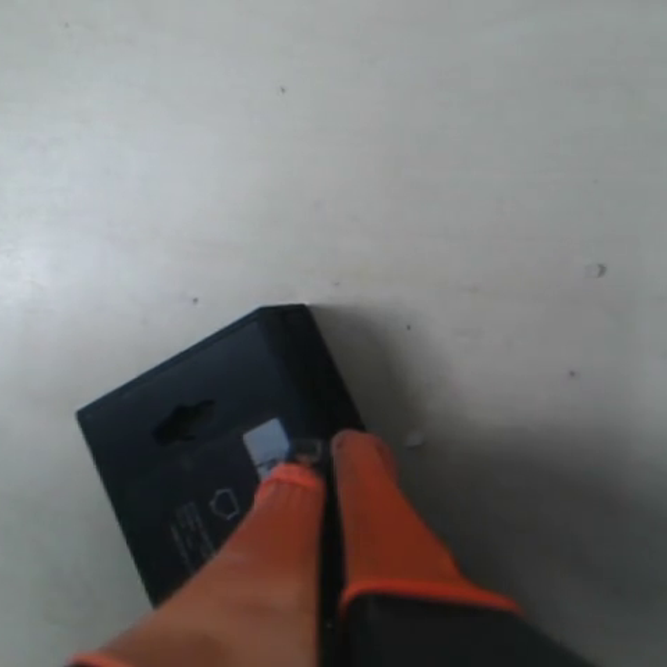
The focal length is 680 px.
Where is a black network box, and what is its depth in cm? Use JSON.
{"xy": [185, 441], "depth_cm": 13.7}
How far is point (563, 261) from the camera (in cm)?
13.5
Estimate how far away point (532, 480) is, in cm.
13.8
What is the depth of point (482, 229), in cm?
14.0
